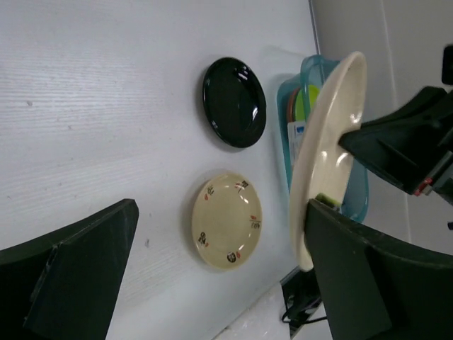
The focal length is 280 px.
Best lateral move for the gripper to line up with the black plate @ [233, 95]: right.
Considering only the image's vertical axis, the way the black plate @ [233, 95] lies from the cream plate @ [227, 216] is up.
